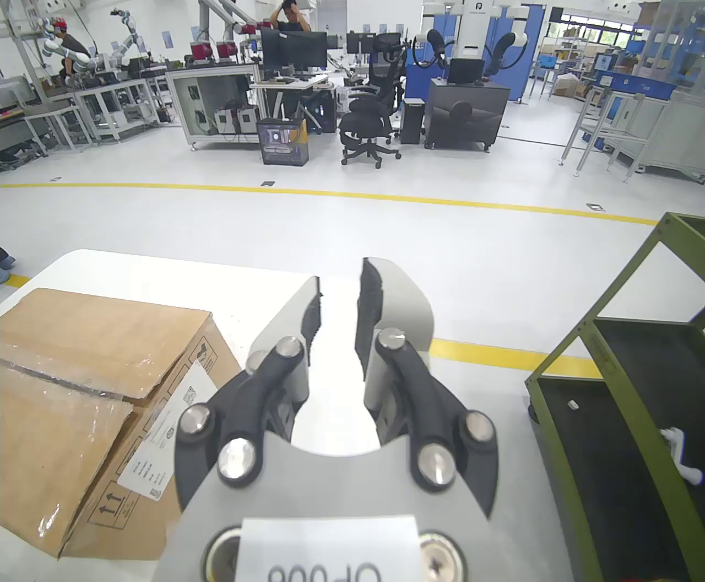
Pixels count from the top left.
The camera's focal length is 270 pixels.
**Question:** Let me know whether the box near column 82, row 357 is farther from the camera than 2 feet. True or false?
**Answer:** false

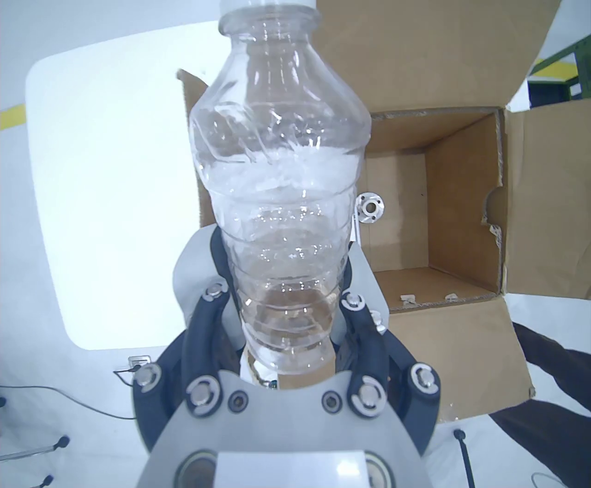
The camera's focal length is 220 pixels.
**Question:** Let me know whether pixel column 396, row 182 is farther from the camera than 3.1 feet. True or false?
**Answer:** false

